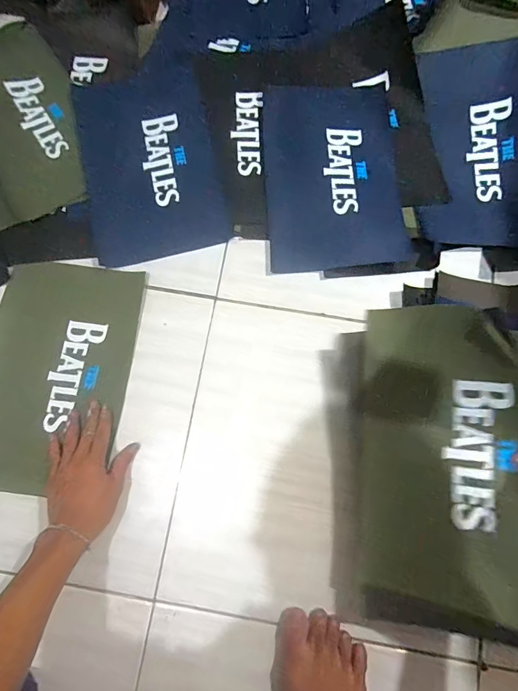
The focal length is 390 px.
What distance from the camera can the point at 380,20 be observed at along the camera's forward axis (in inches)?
25.72

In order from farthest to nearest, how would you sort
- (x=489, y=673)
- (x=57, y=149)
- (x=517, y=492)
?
(x=57, y=149), (x=489, y=673), (x=517, y=492)

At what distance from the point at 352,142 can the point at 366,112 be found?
0.06 m

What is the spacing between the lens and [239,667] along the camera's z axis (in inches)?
19.09

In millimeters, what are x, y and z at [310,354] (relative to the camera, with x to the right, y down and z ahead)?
(76, 13, 579)

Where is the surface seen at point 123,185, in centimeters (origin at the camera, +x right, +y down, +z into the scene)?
(-21.2, -25.1, 61.4)

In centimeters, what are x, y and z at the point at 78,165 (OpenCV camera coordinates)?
(-29.3, -29.2, 63.4)

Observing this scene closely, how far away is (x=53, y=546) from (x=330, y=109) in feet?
2.37

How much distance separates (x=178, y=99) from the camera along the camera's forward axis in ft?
2.16

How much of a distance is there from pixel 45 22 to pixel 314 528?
912 mm

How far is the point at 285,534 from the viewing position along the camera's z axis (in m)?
0.51

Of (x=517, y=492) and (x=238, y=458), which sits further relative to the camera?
(x=238, y=458)

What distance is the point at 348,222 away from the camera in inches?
23.28

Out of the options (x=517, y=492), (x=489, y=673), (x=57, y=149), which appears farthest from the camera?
(x=57, y=149)

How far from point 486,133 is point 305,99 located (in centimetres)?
29.4

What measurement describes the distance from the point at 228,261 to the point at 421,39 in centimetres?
48.5

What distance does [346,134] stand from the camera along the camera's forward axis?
2.083ft

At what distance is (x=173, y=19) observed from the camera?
0.70m

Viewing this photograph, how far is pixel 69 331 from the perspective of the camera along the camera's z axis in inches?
22.40

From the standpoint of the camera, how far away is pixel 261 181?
2.025 feet

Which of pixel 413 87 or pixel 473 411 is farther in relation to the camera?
pixel 413 87

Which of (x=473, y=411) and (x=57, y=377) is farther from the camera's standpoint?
(x=57, y=377)

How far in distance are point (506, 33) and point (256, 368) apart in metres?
0.64
